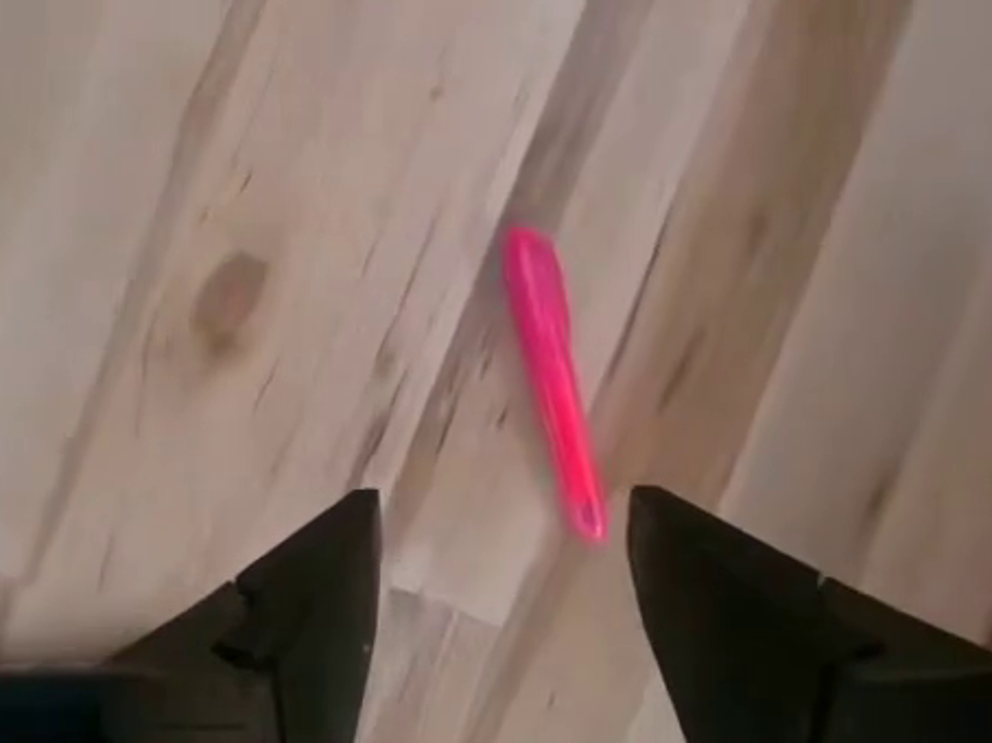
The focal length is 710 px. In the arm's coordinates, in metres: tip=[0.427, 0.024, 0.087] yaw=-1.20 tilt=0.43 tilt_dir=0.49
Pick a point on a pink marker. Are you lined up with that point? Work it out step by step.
Pink marker: at (553, 411)
Where the gripper would land: (502, 482)
Error right in the picture: about 0.014 m
Error up in the picture: about 0.020 m
Picture right, in the arm's axes = (cos(yaw), sin(yaw)) = (cos(-1.20), sin(-1.20)) = (0.362, -0.932)
Picture up, in the arm's axes = (-sin(yaw), cos(yaw)) = (0.932, 0.362)
Move = error right * picture right + error up * picture up = 0.014 * (0.362, -0.932) + 0.020 * (0.932, 0.362) = (0.024, -0.006) m
New position = tip + move = (0.427, 0.024) + (0.024, -0.006) = (0.451, 0.018) m
Length of the move = sqrt(0.024^2 + (-0.006)^2) = 0.025 m
Lined up (within 0.02 m)? 0.025 >= 0.02, so no
